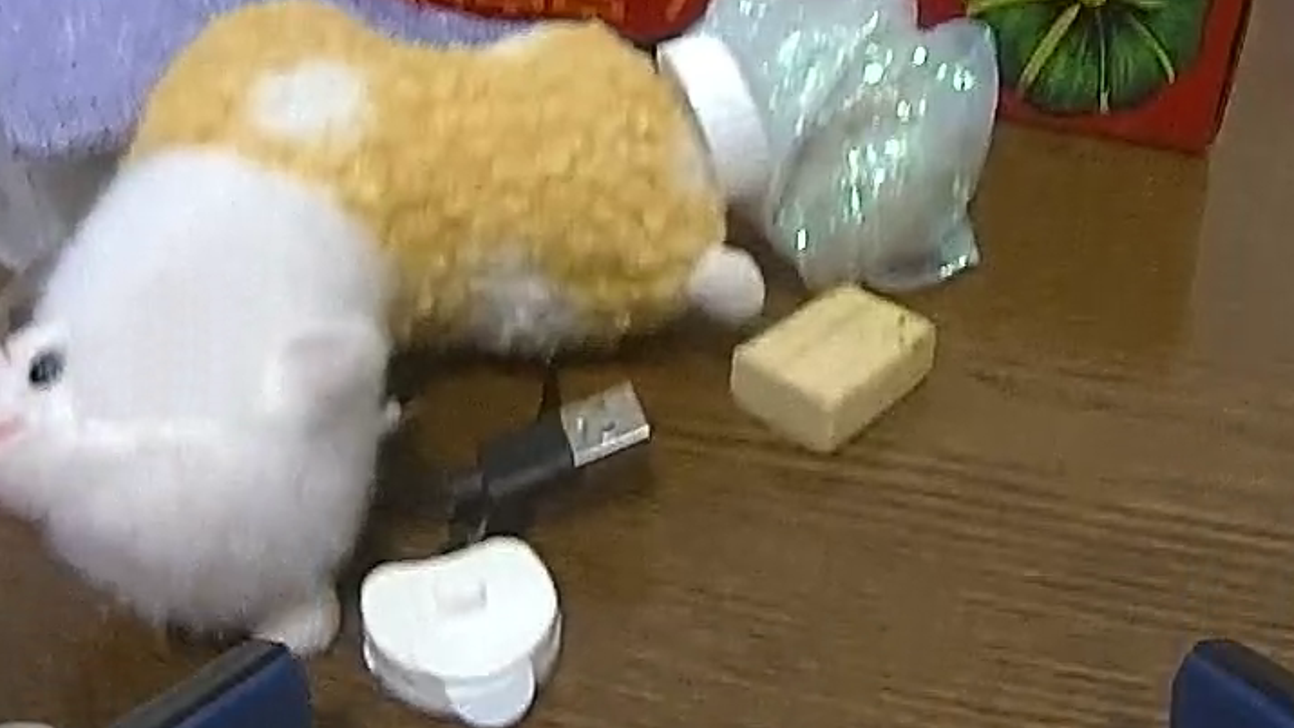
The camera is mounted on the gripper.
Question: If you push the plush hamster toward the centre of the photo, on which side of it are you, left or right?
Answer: left

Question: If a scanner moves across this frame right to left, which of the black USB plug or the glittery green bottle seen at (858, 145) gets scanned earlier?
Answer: the glittery green bottle

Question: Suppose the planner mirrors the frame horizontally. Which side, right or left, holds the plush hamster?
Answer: right

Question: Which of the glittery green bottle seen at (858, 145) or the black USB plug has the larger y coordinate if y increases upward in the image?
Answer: the glittery green bottle

